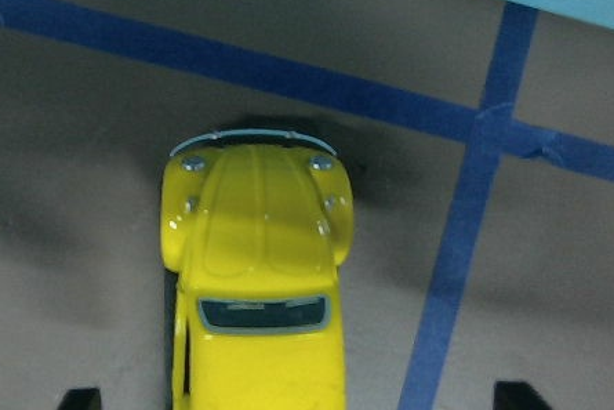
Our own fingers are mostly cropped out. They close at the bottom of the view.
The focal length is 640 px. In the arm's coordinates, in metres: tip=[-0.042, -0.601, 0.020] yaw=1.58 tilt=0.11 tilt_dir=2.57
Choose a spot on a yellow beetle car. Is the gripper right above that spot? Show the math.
Yellow beetle car: pixel (257, 348)
Going straight down, the gripper lands at: (294, 402)
Gap right in the image ≈ -0.011 m
Gap up in the image ≈ 0.018 m
Image right, in the arm's axes = (cos(yaw), sin(yaw)) = (cos(1.58), sin(1.58)) = (-0.009, 1.000)
Image up, in the arm's axes = (-sin(yaw), cos(yaw)) = (-1.000, -0.009)
Move = gap right × image right + gap up × image up = -0.011 × (-0.009, 1.000) + 0.018 × (-1.000, -0.009) = (-0.018, -0.011) m
Target = tip + move = (-0.042, -0.601) + (-0.018, -0.011) = (-0.060, -0.612) m
Length of the move = √((-0.018)² + (-0.011)²) = 0.021 m
Lined up (within 0.02 m)? 0.021 ≥ 0.02, so no
